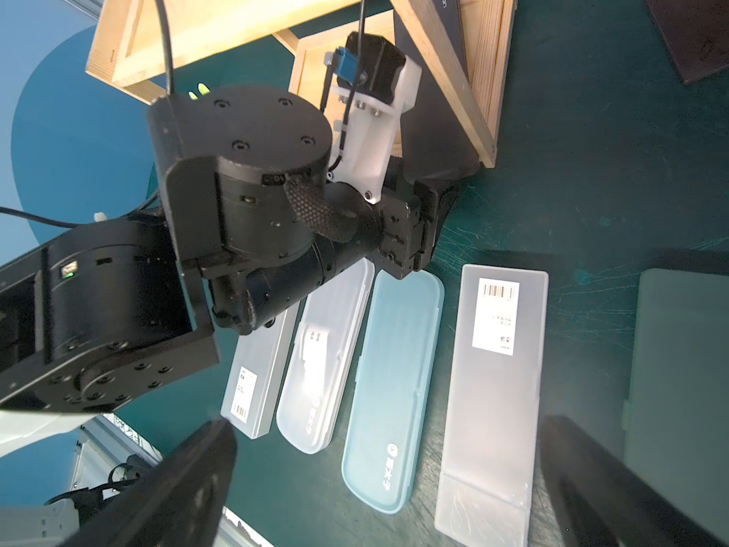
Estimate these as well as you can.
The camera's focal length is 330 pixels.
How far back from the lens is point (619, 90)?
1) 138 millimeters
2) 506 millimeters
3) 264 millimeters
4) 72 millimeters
3
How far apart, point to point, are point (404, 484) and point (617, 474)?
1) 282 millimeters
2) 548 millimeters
1
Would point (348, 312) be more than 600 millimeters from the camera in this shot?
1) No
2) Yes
1
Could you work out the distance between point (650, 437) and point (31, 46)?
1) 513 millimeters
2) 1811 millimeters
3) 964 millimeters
3
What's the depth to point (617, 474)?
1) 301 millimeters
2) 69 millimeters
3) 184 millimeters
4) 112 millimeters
2
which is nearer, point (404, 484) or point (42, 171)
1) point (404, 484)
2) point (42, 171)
1
